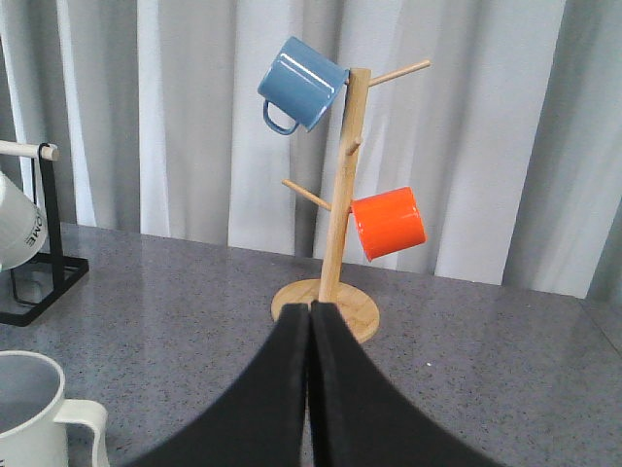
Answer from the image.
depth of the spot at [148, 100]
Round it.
Approximately 26 in
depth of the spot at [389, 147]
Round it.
Approximately 25 in
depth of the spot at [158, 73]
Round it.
Approximately 25 in
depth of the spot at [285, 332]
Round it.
Approximately 4 in
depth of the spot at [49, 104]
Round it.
Approximately 28 in
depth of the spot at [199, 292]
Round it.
Approximately 24 in
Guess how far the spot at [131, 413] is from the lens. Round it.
Approximately 16 in
